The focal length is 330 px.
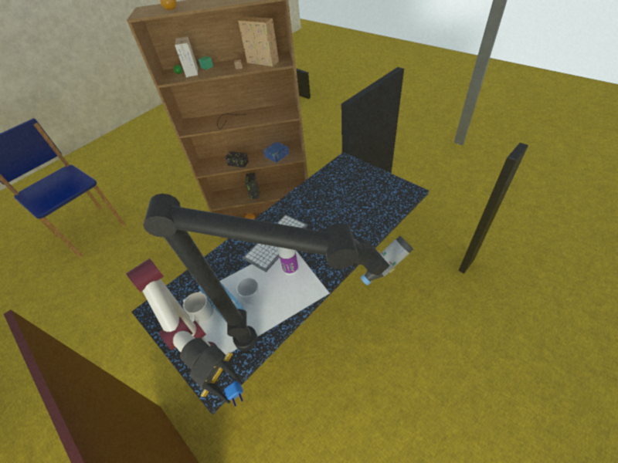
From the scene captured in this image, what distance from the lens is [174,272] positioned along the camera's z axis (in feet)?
7.80

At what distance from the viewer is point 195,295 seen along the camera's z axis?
49.53 inches

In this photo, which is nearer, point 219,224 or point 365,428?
point 219,224

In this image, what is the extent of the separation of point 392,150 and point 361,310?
1111 millimetres

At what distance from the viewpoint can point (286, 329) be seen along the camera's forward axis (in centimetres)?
120.7

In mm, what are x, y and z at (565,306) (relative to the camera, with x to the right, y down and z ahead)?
(1502, 442, 1958)

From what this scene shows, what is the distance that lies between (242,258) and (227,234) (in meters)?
0.78

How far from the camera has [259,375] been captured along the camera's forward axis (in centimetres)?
184.7

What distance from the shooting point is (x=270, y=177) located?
2.43 meters

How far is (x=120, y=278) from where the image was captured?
7.807 feet

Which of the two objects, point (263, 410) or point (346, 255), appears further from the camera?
point (263, 410)

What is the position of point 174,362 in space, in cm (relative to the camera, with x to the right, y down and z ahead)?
(-46.6, 45.6, 116.1)

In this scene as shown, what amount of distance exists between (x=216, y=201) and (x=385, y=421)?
5.654 ft

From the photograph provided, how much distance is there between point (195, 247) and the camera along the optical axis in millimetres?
796

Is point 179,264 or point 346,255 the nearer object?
point 346,255

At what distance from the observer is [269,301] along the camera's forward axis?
128.9 centimetres

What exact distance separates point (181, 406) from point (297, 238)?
1580mm
